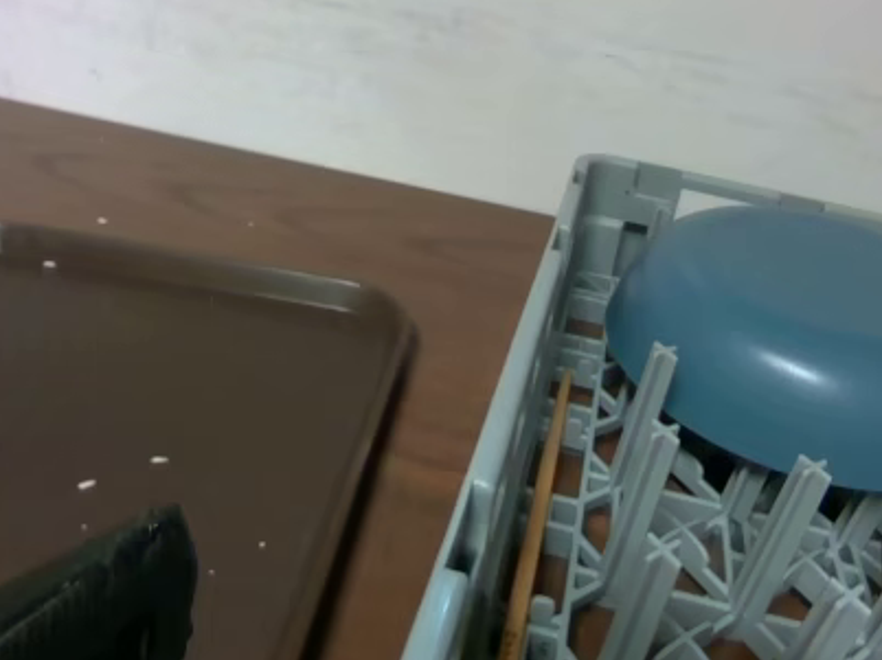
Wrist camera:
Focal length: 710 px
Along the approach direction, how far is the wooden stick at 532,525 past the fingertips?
Roughly 15.8 centimetres ahead of the tips.
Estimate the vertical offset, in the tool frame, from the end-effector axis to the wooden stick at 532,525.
It's 13.5 centimetres down in the gripper's frame.
